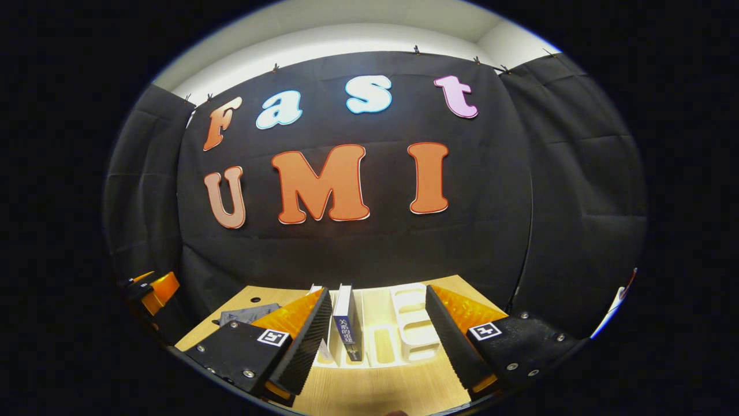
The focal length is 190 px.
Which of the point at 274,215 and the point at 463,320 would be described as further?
the point at 274,215

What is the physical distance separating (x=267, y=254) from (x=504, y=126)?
139.2cm

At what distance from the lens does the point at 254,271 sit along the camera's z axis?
2.437 ft

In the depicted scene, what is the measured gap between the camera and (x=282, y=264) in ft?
2.497

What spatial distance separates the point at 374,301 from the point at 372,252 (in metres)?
0.272

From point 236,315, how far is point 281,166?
2.261ft

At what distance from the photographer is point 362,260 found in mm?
775

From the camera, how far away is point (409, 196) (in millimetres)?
730

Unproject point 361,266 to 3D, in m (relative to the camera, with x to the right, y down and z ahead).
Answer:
(-0.041, 0.268, 0.781)

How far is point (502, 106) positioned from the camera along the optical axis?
65.4cm

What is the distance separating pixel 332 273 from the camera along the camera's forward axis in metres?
0.782

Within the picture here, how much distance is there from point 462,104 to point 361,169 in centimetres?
61.2

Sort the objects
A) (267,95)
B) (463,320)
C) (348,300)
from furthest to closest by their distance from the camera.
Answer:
(267,95), (348,300), (463,320)

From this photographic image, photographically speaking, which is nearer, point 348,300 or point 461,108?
point 348,300

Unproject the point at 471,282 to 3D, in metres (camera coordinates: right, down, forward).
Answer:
(0.552, 0.434, 0.837)

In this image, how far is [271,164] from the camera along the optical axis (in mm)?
660

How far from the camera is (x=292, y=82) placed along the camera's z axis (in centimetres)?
60.1

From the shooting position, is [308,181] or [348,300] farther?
[308,181]

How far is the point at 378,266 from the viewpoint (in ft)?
2.576

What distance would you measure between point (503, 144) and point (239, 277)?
1.564 meters

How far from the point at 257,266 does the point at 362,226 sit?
0.568m

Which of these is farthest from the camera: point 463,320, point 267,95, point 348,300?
point 267,95

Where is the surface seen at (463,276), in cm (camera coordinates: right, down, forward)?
(48.3, 37.6, 82.6)
